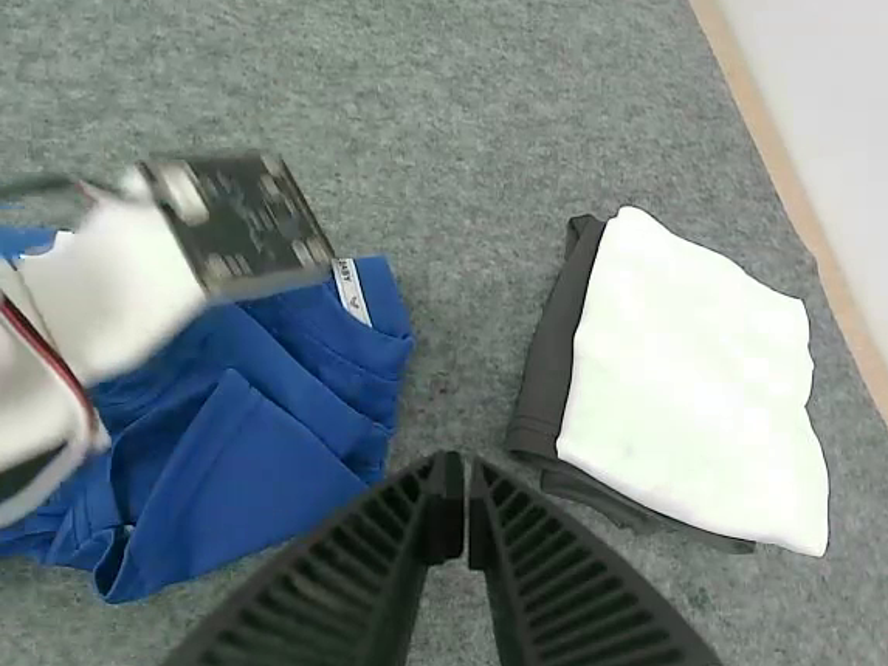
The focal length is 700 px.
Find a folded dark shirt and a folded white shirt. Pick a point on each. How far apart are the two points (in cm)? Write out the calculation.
Folded dark shirt: at (544, 358), depth ~ 37.4 cm
Folded white shirt: at (690, 380), depth ~ 37.7 cm
Offset across the image ~ 8.0 cm
Depth offset = 37.7 - 37.4 = 0.3 cm
Distance = sqrt(offset across the image**2 + depth offset**2) = sqrt(8.0**2 + 0.3**2) = 8.0 cm
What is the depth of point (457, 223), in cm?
40.9
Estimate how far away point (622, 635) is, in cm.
8.7
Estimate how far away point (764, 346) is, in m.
0.41
